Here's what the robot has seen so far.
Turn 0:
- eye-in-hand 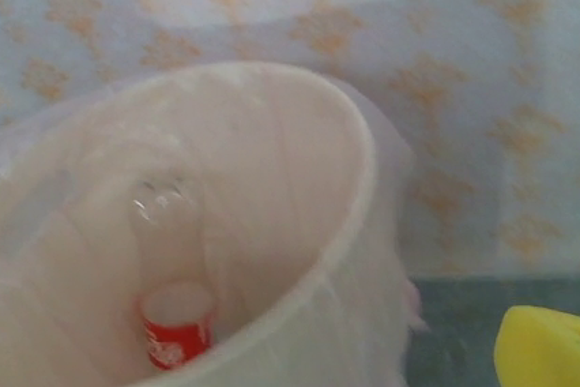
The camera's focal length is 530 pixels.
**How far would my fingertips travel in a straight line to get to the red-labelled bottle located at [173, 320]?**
The fingertips are 367 millimeters from the red-labelled bottle located at [173, 320].

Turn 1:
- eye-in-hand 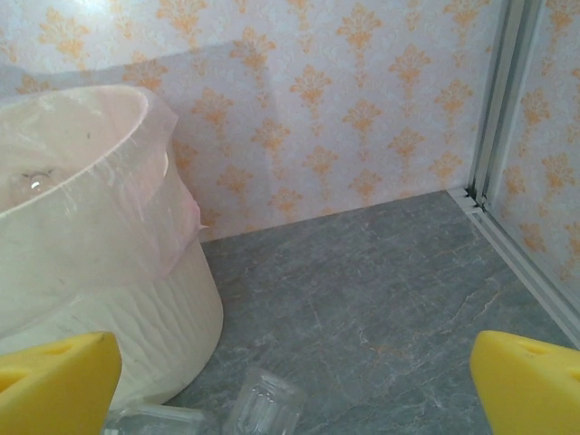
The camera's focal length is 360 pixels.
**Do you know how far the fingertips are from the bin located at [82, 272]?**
The fingertips are 226 millimeters from the bin located at [82, 272].

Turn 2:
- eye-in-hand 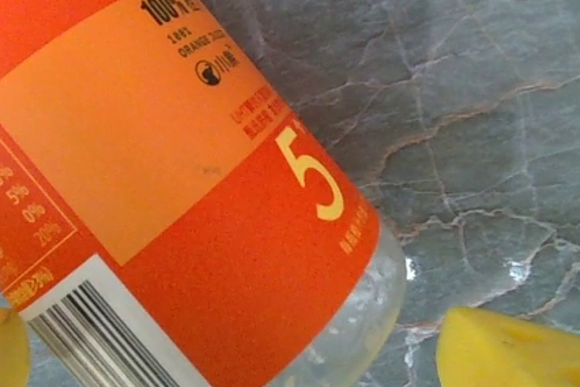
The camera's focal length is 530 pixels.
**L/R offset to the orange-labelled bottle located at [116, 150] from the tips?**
For the orange-labelled bottle located at [116, 150]: 16 millimeters to the left.

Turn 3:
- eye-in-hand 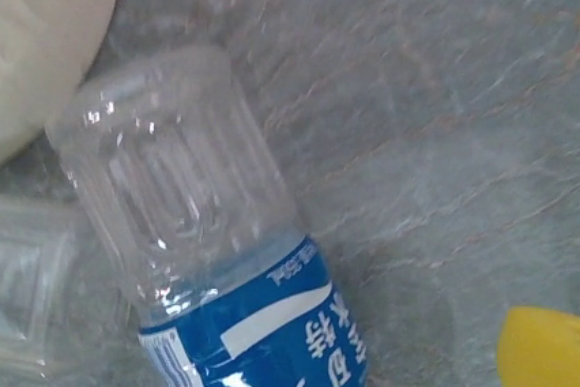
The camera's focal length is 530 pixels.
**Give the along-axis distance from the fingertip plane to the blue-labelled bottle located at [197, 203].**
Estimated 57 millimeters.

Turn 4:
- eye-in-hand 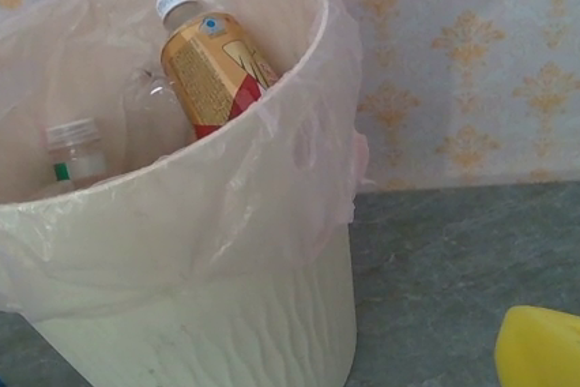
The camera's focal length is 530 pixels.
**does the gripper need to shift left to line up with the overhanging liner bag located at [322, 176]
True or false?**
False

